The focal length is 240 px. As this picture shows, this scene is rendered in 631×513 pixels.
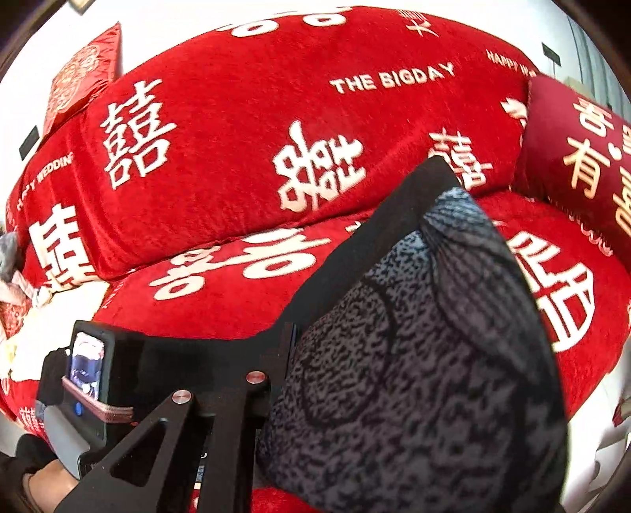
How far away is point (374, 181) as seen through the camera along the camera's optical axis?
44.3 cm

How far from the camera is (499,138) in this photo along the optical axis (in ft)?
1.292

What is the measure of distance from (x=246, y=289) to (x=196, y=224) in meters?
0.226

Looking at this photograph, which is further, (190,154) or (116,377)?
(190,154)

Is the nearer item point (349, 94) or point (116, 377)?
point (116, 377)

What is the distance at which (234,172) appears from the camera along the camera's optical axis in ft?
1.431

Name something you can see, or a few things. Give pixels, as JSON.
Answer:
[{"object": "grey cloth", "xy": [414, 355]}, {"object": "darker red pillow", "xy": [584, 166]}]

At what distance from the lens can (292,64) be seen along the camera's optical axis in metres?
0.369

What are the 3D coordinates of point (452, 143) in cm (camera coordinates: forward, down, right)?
(40.8, -27.2, 30.9)

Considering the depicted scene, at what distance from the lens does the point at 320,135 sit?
0.426m

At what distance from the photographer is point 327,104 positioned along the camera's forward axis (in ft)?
1.334

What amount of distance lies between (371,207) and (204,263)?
362 mm

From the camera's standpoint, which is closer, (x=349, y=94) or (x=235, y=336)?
(x=235, y=336)

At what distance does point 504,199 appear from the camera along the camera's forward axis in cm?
43.3

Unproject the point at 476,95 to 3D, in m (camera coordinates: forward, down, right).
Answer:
(0.368, -0.422, 0.404)

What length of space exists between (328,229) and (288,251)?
0.096 meters

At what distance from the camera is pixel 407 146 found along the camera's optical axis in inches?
16.38

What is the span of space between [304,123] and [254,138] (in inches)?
3.97
